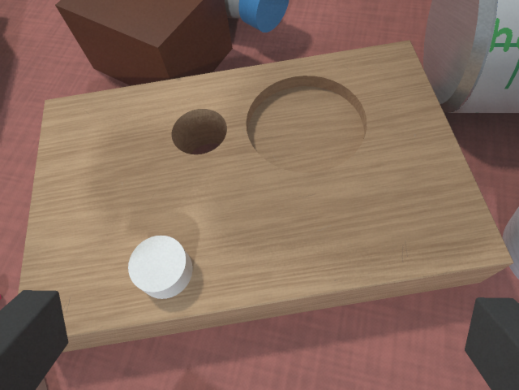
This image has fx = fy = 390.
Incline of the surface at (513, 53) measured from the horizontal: 61°
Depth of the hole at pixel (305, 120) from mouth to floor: 0.7 cm
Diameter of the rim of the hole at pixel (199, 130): 2.6 cm
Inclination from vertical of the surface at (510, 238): 9°
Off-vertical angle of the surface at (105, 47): 0°
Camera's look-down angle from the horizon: 63°
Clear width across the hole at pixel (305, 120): 5.4 cm
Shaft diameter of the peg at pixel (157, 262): 2.1 cm
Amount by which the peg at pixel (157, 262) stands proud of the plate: 1.1 cm
